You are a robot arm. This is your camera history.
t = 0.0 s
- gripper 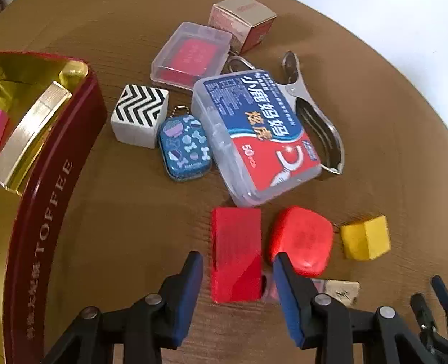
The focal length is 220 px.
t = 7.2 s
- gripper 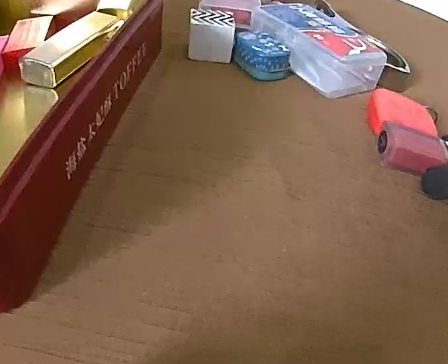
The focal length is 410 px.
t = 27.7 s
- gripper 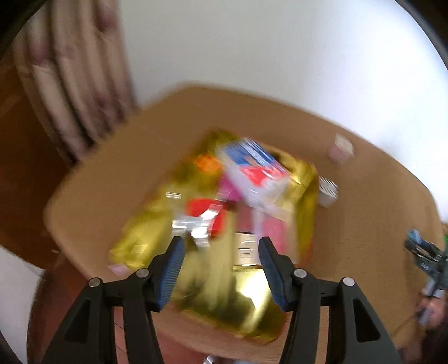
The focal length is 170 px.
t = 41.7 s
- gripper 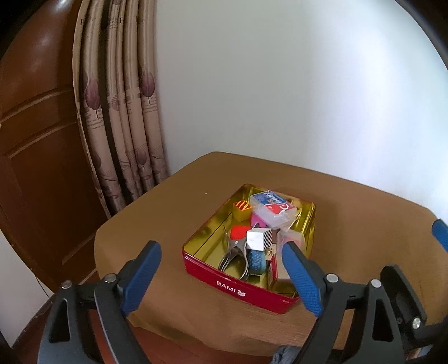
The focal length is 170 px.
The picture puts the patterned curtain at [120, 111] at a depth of 0.649 metres.
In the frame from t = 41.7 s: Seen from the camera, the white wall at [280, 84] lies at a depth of 0.526 metres.
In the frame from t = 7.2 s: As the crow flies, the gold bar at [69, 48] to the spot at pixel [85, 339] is 0.186 metres.
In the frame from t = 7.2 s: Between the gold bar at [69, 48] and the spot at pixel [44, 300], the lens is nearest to the spot at pixel [44, 300].
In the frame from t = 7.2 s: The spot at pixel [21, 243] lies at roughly 0.125 metres from the camera.
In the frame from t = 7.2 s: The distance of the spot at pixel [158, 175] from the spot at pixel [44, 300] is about 0.081 metres.
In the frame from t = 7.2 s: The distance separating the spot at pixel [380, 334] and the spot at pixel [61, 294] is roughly 0.130 metres.
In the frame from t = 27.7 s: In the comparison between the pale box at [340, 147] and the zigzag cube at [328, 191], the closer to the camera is the zigzag cube.
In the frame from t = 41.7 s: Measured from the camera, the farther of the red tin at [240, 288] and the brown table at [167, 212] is the brown table.
